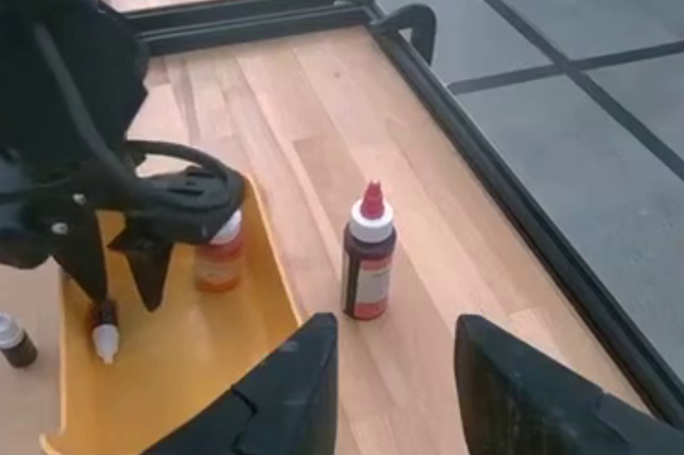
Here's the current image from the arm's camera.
How wide is the red-topped bottle seen at (368, 235), so I know how far to open the claw? 3.1 cm.
